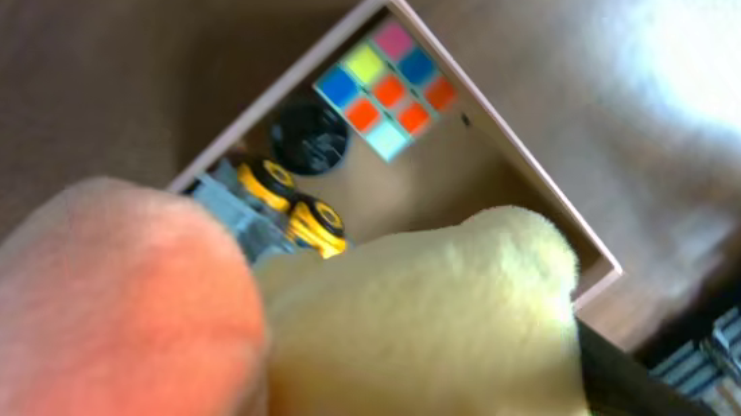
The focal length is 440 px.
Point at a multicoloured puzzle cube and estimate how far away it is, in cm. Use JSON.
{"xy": [387, 88], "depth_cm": 23.1}
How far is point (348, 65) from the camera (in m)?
0.225
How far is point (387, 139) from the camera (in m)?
0.239
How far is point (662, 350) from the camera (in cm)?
37.4
